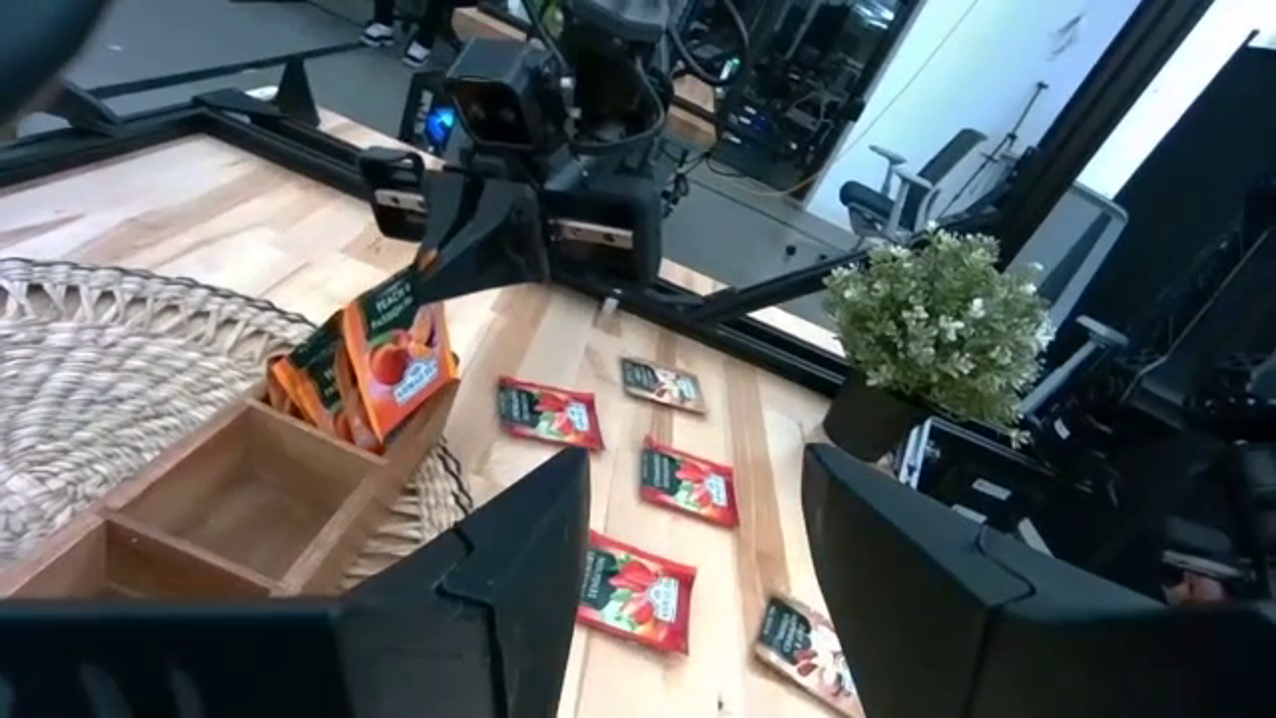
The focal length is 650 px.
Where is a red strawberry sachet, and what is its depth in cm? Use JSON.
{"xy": [635, 591], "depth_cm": 36.5}
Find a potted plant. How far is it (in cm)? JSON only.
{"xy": [942, 320], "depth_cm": 50.2}
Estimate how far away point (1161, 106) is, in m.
2.56
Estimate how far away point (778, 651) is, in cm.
37.6
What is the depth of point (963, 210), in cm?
59.5
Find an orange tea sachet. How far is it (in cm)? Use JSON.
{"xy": [391, 326], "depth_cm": 31.5}
